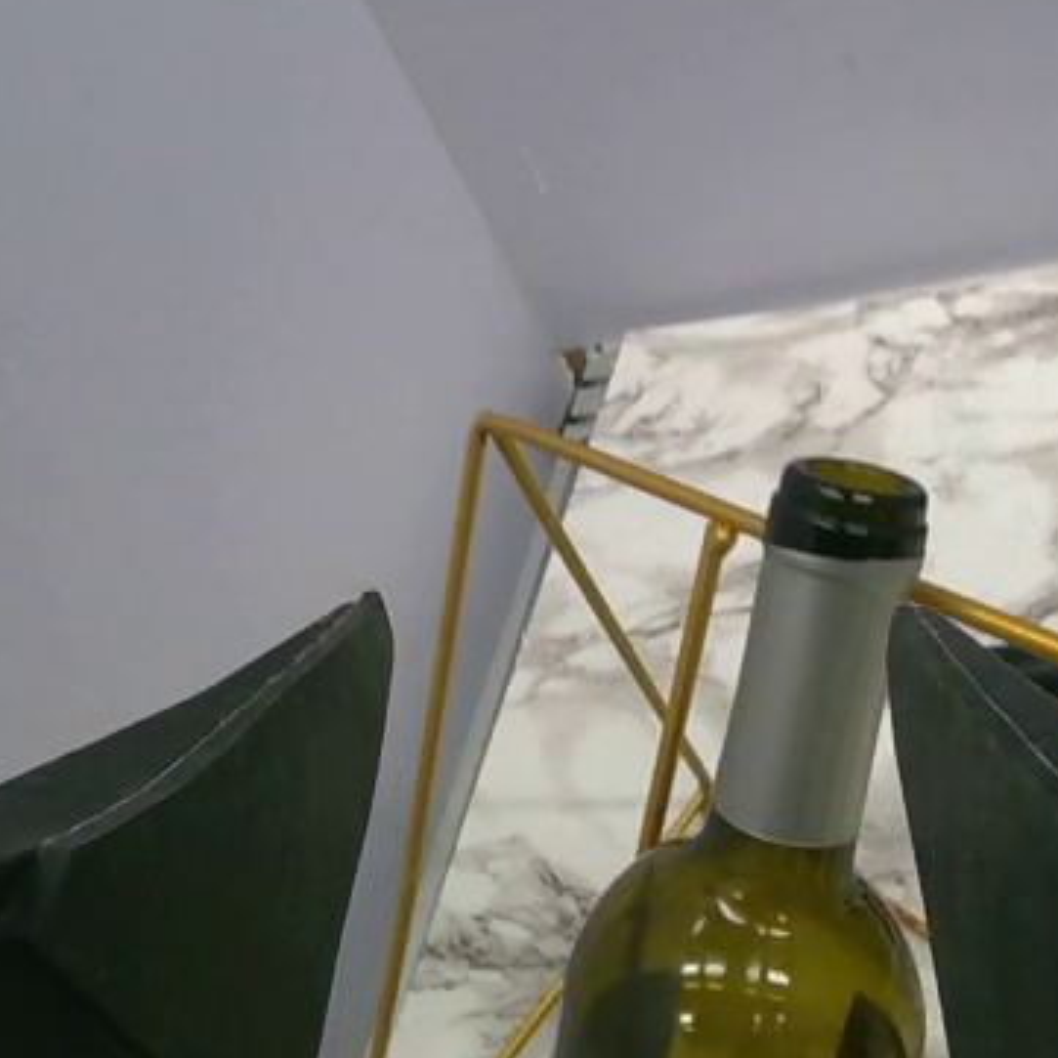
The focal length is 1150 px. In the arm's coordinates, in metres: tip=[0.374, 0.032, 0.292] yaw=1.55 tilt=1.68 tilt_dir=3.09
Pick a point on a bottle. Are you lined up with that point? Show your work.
Bottle: at (742, 1030)
Going straight down, the gripper lands at: (810, 943)
Gap right in the image ≈ -0.014 m
Gap up in the image ≈ -0.013 m
Image right, in the arm's axes = (cos(yaw), sin(yaw)) = (cos(1.55), sin(1.55)) = (0.021, 1.000)
Image up, in the arm's axes = (-sin(yaw), cos(yaw)) = (-1.000, 0.021)
Move = gap right × image right + gap up × image up = -0.014 × (0.021, 1.000) + (-0.013) × (-1.000, 0.021) = (0.013, -0.014) m
Goal = tip + move = (0.374, 0.032) + (0.013, -0.014) = (0.387, 0.018) m
Distance to move = √(0.013² + (-0.014)²) = 0.019 m
Lined up (within 0.02 m)? 0.019 < 0.02, so yes
